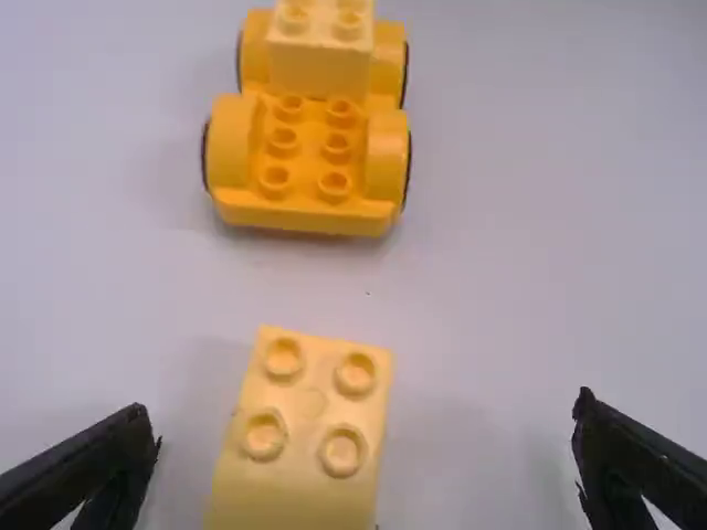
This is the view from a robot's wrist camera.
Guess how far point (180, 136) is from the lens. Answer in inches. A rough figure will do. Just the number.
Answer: 6
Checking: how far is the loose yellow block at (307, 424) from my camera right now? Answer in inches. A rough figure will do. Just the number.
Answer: 3
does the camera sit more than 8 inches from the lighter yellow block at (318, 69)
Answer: No
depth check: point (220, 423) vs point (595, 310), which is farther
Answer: point (595, 310)
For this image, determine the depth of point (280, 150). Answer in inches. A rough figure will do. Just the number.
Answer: 5
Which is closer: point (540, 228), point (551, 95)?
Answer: point (540, 228)
